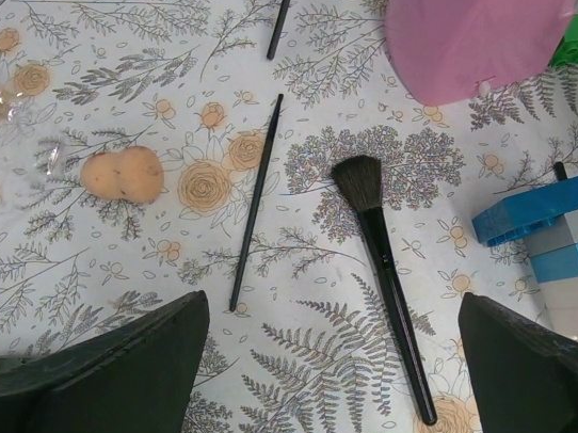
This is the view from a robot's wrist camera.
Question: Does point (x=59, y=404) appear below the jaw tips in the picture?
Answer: Yes.

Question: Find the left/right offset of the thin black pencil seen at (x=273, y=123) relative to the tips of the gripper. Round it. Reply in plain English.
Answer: 5 cm to the left.

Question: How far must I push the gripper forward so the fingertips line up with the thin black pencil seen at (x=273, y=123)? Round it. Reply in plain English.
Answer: 21 cm along the approach axis.

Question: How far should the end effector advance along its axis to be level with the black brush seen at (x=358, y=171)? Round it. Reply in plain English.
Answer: It's 17 cm.

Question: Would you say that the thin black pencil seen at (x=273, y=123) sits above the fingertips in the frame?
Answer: Yes.

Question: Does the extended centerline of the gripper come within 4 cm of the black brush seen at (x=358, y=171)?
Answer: No.

